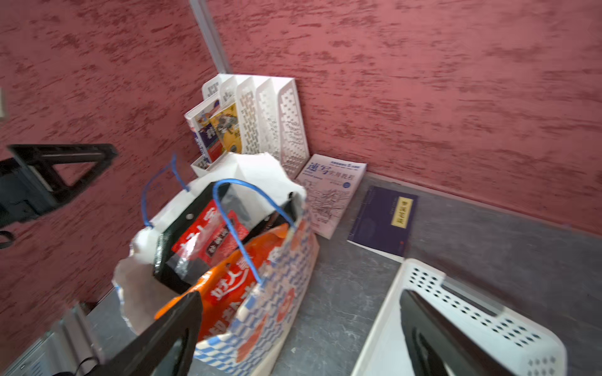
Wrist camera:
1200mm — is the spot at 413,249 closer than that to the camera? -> Yes
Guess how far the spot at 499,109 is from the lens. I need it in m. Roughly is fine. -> About 0.41m
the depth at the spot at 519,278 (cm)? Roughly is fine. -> About 41cm
